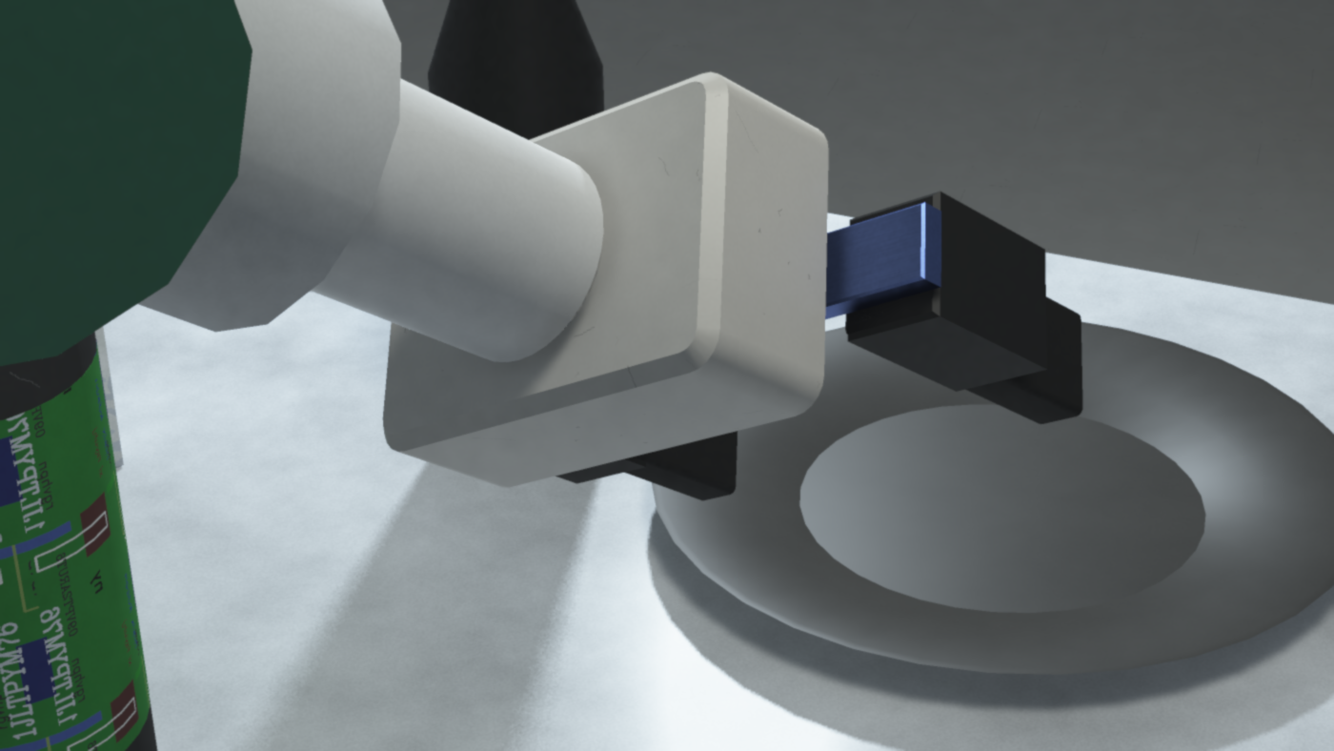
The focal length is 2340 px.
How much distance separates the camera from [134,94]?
1.080 feet

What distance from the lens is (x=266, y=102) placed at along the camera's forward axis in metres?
0.366

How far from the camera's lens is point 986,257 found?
1.471 ft

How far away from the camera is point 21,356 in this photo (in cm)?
34.1

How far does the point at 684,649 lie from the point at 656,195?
12.82 inches

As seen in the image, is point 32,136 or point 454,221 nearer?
point 32,136

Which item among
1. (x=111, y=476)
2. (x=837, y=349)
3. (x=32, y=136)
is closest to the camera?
(x=32, y=136)

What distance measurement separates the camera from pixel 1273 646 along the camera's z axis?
0.730m

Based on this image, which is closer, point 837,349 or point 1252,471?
point 1252,471

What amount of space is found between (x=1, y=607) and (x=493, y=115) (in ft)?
0.871

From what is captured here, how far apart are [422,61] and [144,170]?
2991 millimetres

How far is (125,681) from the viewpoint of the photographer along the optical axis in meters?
0.623

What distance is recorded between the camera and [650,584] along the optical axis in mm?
768

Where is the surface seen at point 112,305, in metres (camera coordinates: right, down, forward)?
(-0.081, -0.010, 0.342)

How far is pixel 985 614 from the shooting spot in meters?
0.740

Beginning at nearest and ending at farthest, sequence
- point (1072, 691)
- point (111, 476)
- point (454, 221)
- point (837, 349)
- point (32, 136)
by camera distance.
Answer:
point (32, 136) < point (454, 221) < point (111, 476) < point (1072, 691) < point (837, 349)

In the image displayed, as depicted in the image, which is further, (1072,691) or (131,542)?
(131,542)

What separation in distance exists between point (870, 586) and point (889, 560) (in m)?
0.019

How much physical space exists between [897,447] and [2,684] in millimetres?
353

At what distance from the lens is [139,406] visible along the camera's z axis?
34.77 inches

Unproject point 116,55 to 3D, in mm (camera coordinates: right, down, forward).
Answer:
(-77, -44, 326)

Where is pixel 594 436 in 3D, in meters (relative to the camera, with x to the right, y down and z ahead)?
(-0.014, 0.012, 0.453)

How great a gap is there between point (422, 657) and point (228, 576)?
0.277 feet
